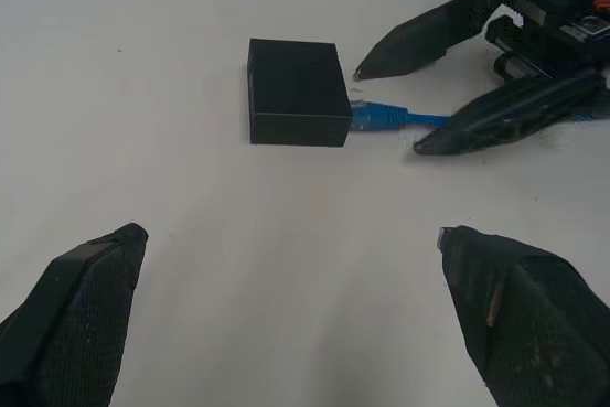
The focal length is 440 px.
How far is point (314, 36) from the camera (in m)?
0.245
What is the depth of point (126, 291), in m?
0.091
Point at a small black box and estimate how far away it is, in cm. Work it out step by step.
Pixel: (299, 105)
Opposite edges: (249, 91), (346, 94)
Apparent span = sqrt((346 - 249)^2 + (94 - 91)^2) = 97 px
Actual span: about 4.3 cm
Distance from the camera = focal length * actual span / apparent span = 440 * 4.3 / 97 = 19.5 cm
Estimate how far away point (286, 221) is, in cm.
17.4
